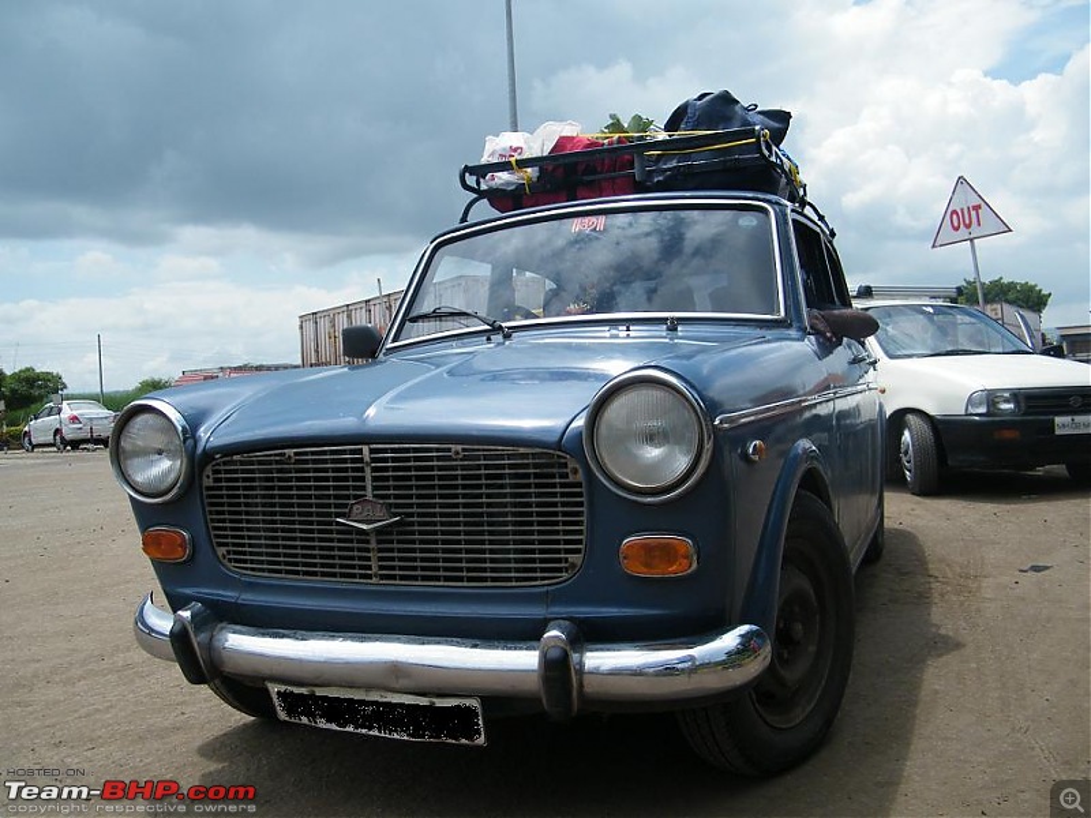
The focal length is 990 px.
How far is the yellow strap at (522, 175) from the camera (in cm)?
484.8
